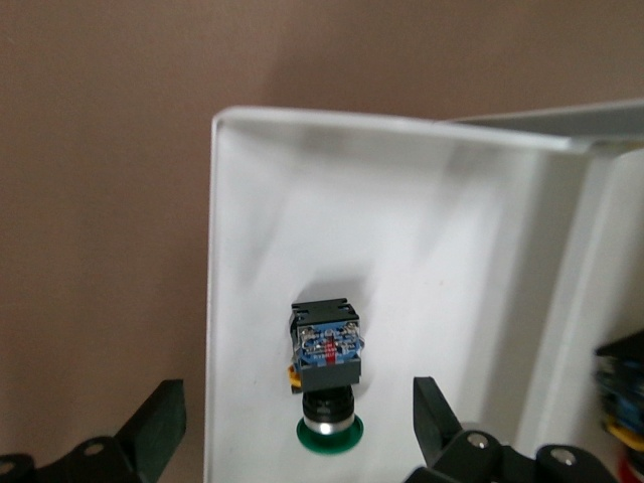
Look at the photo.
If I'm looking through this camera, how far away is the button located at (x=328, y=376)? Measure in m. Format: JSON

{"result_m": 0.190}

